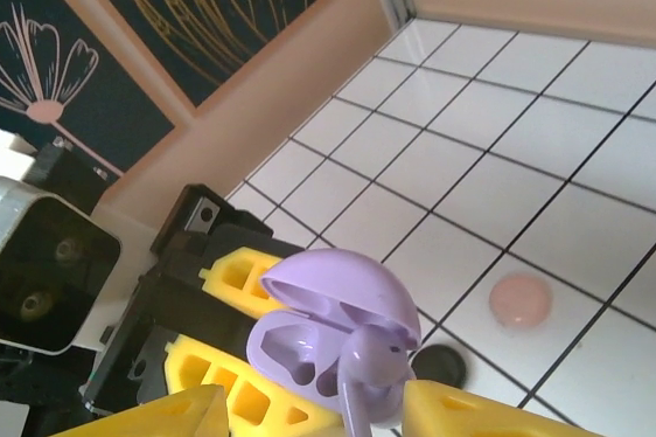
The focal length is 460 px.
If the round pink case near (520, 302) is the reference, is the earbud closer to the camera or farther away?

closer

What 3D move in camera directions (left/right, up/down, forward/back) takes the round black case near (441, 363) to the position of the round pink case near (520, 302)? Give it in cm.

right 6.6 cm; up 5.5 cm; back 0.5 cm

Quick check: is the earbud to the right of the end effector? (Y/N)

Y

